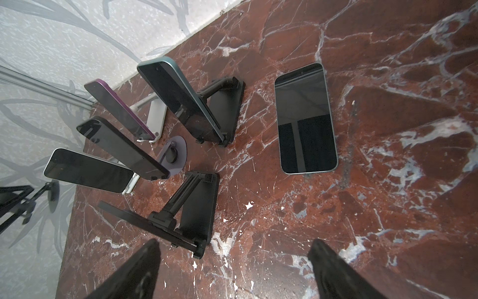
how far from the black stand at 197,202 are the gripper tips right now
0.228 metres
